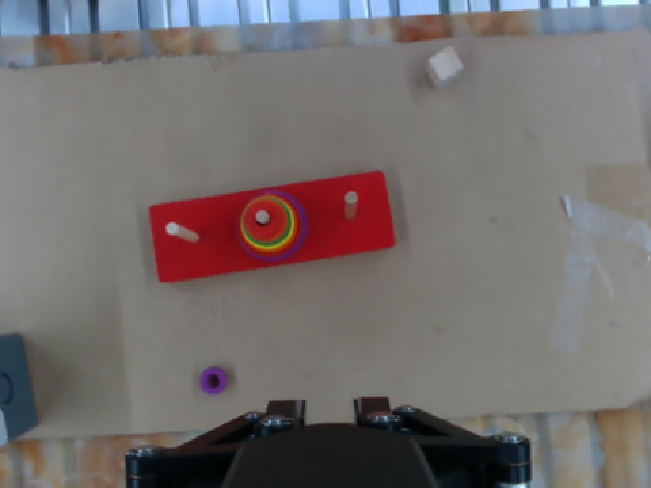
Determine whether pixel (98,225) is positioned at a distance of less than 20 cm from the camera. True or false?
false

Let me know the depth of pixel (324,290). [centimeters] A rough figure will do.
47

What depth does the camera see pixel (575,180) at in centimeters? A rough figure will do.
47

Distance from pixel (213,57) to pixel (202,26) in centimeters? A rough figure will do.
3

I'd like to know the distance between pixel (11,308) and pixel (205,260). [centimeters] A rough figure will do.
15

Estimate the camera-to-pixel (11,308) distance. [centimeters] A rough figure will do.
47

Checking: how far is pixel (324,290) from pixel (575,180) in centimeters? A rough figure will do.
21

